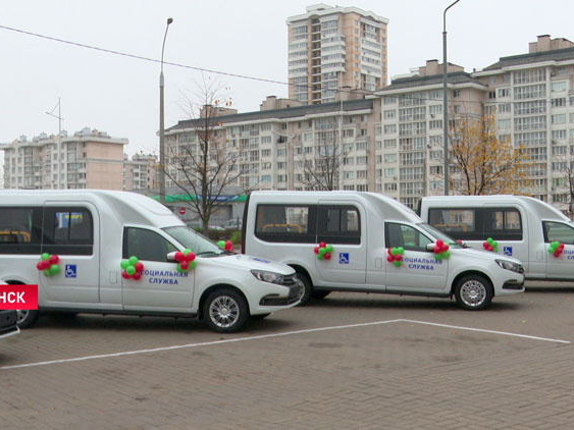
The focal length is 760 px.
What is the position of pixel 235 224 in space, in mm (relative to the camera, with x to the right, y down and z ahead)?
(-4368, 817, 64344)

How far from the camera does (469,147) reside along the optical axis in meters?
35.4

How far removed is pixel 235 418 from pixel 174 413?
1.88 feet

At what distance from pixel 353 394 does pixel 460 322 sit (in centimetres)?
554

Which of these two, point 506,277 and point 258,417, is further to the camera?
point 506,277

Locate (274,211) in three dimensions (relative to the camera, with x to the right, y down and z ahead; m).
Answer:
(-0.24, -0.07, 14.92)

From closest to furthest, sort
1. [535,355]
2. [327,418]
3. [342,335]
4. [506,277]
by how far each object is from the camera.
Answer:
[327,418] → [535,355] → [342,335] → [506,277]

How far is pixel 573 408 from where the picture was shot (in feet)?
21.0

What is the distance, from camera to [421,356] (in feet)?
30.4

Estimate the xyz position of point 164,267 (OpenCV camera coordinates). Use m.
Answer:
(-1.80, 0.77, 11.30)

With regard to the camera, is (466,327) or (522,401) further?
(466,327)

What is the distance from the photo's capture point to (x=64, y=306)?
1173 centimetres

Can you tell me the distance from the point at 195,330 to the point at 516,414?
6296mm

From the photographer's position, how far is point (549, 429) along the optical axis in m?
5.77

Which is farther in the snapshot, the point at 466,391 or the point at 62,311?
the point at 62,311

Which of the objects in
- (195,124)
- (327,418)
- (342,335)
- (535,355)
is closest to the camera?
(327,418)

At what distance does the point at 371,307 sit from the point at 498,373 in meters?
6.67

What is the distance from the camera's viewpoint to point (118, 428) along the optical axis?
20.1 ft

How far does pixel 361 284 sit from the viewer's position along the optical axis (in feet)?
46.3

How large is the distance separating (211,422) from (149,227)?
18.6ft

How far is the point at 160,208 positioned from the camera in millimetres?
12408

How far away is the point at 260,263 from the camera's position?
1161 cm

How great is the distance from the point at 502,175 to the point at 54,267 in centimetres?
2739
